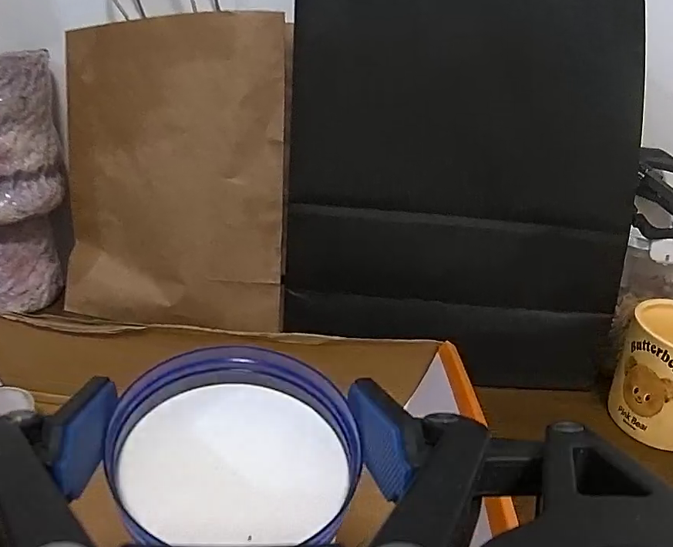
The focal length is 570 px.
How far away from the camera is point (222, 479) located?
13.2cm

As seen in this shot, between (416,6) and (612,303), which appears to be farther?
(612,303)

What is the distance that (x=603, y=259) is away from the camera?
39.2 cm

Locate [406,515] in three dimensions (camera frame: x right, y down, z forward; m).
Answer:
(0.010, 0.031, 0.069)

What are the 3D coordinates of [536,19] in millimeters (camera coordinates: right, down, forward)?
(142, -168, 346)

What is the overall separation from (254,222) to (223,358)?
30.6 cm

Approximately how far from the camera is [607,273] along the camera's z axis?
395mm

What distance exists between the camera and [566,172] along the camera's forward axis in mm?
376

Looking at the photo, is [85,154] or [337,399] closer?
[337,399]

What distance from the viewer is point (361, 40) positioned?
36.4 centimetres

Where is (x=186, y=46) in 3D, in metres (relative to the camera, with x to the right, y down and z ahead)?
(-0.115, -0.181, 0.420)

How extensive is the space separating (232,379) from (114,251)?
37.4 cm

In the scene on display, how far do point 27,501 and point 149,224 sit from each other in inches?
16.55

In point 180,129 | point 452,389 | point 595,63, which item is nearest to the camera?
point 452,389

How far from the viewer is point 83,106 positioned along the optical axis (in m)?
0.458

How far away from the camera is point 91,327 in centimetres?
33.8

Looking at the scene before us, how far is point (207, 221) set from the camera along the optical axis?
1.474ft

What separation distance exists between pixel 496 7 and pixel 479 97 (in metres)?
0.064

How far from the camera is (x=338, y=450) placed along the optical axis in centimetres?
14.5

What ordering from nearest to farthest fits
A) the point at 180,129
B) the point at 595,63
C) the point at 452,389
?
the point at 452,389
the point at 595,63
the point at 180,129

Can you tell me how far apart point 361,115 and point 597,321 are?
9.22 inches

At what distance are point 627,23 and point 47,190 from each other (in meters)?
0.489

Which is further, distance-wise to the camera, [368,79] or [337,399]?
[368,79]
